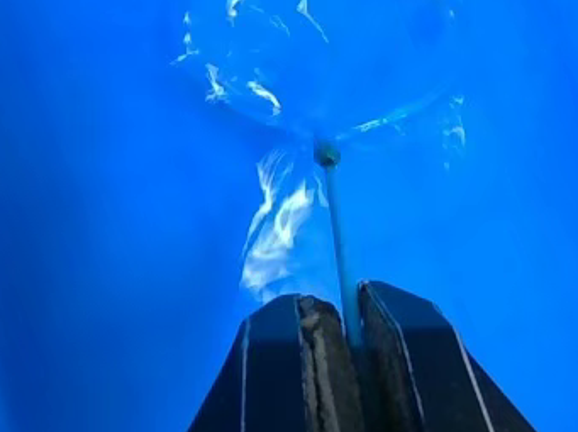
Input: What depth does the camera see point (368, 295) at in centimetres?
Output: That's 8.5 cm.
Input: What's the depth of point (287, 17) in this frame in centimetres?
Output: That's 14.3 cm.
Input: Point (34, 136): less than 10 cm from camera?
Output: No.
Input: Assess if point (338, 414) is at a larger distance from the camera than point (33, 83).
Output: No.
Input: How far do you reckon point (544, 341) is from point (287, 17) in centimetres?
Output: Around 10.0 cm, point to point.
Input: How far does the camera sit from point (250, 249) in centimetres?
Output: Looks like 13.9 cm.
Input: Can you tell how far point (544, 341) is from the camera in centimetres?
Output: Depth: 16.4 cm.
